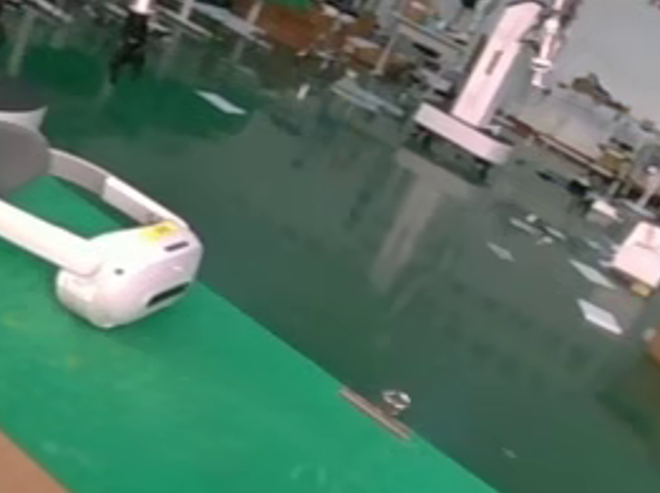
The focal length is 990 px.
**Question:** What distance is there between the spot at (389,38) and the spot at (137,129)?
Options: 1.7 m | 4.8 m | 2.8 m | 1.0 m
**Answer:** 2.8 m

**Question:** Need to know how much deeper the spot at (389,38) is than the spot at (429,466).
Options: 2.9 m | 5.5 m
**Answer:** 5.5 m

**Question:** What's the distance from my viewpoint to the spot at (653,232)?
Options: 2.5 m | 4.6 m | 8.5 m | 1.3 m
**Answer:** 4.6 m

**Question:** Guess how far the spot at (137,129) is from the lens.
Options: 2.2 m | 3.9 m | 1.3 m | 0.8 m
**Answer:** 3.9 m

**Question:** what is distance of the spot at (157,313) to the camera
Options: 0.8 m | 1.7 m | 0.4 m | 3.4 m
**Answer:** 0.8 m

